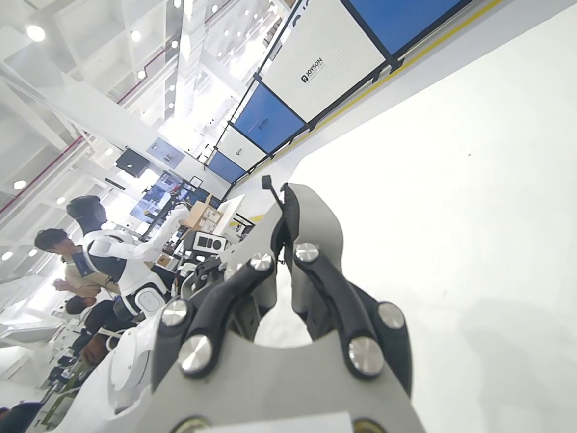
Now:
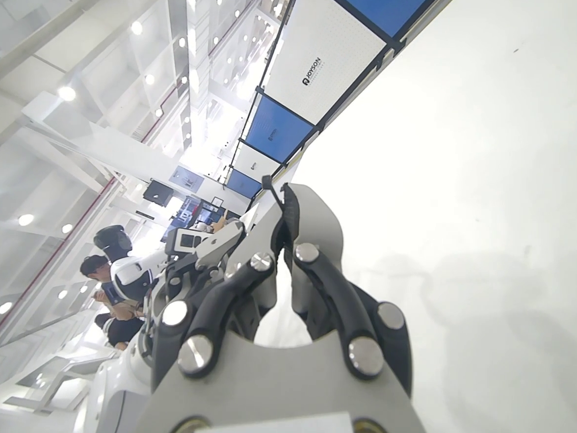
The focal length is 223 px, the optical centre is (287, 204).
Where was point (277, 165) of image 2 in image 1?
[263, 154]
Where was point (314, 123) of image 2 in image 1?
[306, 121]
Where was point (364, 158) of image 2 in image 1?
[360, 194]
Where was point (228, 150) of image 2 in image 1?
[212, 129]
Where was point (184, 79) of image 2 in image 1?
[174, 44]
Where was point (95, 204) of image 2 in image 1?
[57, 163]
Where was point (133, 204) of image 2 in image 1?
[100, 169]
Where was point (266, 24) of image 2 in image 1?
[270, 2]
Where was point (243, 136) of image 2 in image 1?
[232, 119]
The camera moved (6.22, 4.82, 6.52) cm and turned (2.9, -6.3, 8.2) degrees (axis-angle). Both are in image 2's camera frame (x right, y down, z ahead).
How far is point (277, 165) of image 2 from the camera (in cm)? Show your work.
Same point in image 1: (263, 154)
Lens distortion: small
Corrected for the turn = (263, 154) rotated by (-2.9, 6.3, -8.2) degrees = (282, 168)
Parallax in x = 282 - 277 = 5 px, too small to triangulate
Estimated depth ≈ 417.7 cm
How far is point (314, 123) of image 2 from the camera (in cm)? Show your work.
Same point in image 1: (306, 121)
Lens distortion: small
Corrected for the turn = (306, 121) rotated by (-2.9, 6.3, -8.2) degrees = (319, 129)
Parallax in y = 129 - 123 = 6 px, too small to triangulate
Estimated depth ≈ 309.7 cm
